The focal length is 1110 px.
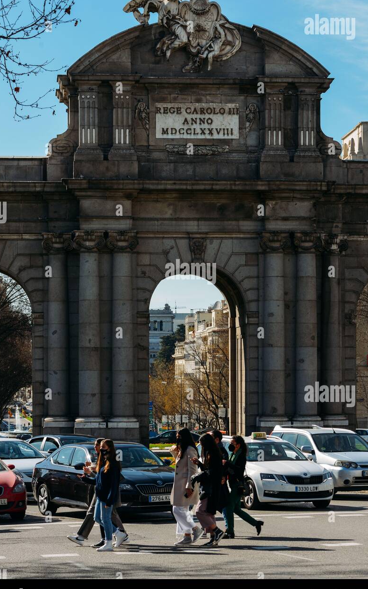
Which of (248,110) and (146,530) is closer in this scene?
(146,530)

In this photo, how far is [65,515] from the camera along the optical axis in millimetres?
25315

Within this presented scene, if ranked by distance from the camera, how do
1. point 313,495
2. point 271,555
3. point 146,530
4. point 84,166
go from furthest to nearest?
point 84,166 > point 313,495 > point 146,530 > point 271,555

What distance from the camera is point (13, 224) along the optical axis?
40285mm

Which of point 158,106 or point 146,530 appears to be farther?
point 158,106

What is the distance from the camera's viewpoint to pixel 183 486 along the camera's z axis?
63.1 feet

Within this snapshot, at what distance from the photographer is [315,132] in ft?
132

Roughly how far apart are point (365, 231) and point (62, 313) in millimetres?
11648

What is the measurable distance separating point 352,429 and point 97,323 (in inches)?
391

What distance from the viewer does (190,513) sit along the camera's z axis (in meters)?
19.7

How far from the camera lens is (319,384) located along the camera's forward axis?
132 ft

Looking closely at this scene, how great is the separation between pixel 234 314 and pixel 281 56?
388 inches

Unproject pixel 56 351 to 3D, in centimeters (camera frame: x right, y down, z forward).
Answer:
(-451, 202, 3953)

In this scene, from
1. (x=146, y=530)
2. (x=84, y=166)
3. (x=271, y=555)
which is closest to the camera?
(x=271, y=555)

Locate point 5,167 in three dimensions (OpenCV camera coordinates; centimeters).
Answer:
(-649, -462, 4047)

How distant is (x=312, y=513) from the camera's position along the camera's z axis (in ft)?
82.5

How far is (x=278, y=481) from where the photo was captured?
25427 millimetres

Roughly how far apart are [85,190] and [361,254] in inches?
420

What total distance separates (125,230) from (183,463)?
67.3 ft

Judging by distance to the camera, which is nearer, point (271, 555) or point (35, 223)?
point (271, 555)

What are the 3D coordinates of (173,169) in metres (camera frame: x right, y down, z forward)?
(-0.38, -4.46, 39.75)

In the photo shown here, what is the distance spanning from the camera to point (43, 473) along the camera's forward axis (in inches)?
987

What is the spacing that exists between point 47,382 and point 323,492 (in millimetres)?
16277
